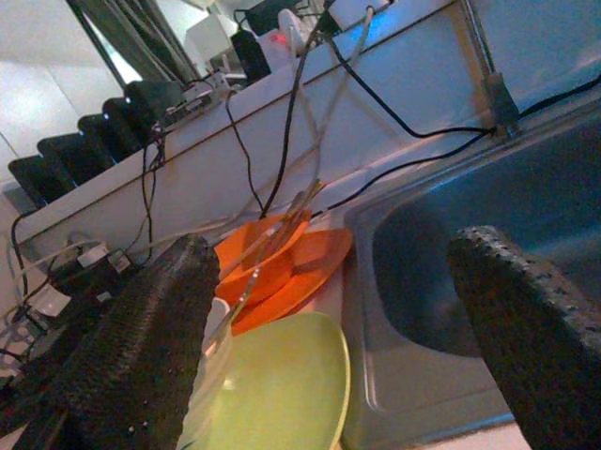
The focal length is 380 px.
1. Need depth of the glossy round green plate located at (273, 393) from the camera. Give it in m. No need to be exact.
It's 0.29 metres away.
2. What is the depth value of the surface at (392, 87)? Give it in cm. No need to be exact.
Looks like 56 centimetres.
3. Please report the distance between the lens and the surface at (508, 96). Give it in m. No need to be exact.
It's about 0.49 metres away.
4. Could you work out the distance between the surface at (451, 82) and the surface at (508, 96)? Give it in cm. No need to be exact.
About 9 centimetres.
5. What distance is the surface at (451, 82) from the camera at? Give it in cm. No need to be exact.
It's 55 centimetres away.
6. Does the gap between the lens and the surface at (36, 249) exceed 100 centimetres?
nope
